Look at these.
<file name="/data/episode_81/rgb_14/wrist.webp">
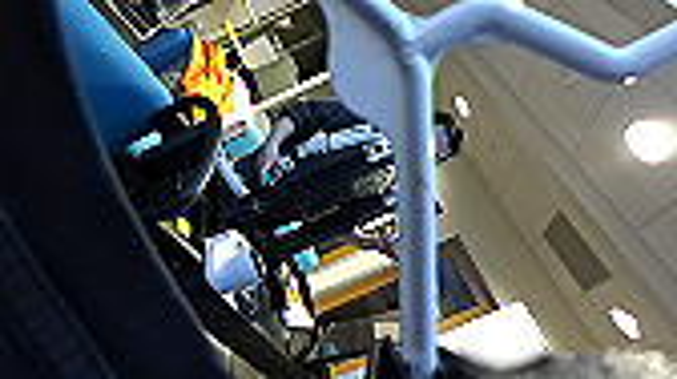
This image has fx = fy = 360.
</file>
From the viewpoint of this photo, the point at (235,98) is 2.06 meters away.
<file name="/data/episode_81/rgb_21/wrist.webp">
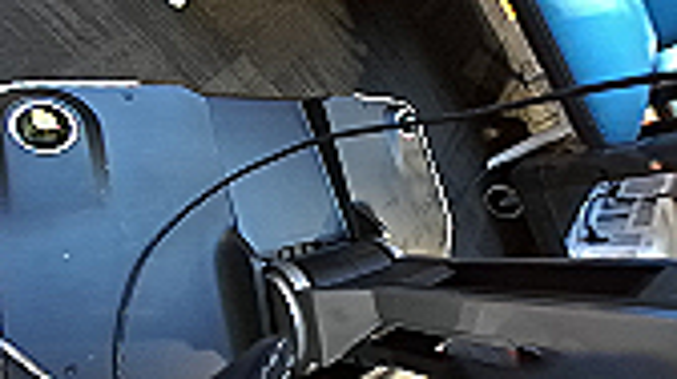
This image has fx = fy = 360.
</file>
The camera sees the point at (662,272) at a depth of 0.22 meters.
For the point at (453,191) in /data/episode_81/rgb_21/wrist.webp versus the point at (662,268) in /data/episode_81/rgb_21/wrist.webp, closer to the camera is the point at (662,268) in /data/episode_81/rgb_21/wrist.webp.
